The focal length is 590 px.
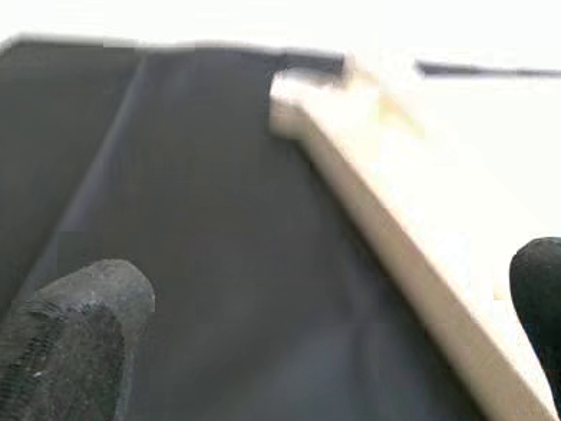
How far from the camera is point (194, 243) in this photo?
0.345m

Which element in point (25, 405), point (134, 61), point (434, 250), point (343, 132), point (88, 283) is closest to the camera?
point (25, 405)

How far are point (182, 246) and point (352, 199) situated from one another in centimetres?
10.9

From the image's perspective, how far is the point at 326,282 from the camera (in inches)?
12.75

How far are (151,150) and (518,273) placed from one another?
1.233 feet

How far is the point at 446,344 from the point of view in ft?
0.900

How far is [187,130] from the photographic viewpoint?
486mm

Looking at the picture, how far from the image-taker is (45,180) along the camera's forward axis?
39.3 centimetres

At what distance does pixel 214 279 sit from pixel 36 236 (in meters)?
0.111

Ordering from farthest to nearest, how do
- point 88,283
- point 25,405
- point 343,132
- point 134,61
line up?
point 134,61, point 343,132, point 88,283, point 25,405

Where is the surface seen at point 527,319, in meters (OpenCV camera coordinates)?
(0.042, 0.019, 0.097)

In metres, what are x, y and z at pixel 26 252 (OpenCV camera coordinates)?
(-0.144, 0.024, 0.328)

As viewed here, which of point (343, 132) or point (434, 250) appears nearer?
point (434, 250)

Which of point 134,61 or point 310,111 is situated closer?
point 310,111

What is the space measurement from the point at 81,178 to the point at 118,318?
33.6 centimetres

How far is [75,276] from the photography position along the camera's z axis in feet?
0.293

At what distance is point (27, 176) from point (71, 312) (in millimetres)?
357

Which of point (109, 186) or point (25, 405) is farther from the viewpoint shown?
point (109, 186)

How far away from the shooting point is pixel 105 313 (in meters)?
0.079

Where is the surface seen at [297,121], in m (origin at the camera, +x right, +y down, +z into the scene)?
(0.013, -0.067, 0.446)

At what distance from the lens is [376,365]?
0.905 ft

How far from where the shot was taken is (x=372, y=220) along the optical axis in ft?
1.122

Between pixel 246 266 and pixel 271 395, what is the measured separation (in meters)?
0.091
